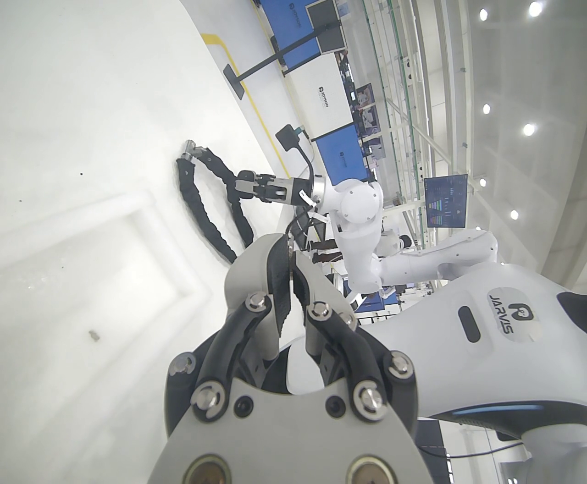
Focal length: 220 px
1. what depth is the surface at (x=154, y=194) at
31.3 centimetres
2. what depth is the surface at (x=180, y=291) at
29.0 centimetres
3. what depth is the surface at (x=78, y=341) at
18.6 centimetres
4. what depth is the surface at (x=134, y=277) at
24.5 centimetres
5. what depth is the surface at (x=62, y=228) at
17.0 centimetres
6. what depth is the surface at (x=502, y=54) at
276.0 centimetres
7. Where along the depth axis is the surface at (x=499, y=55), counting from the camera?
281.5 centimetres
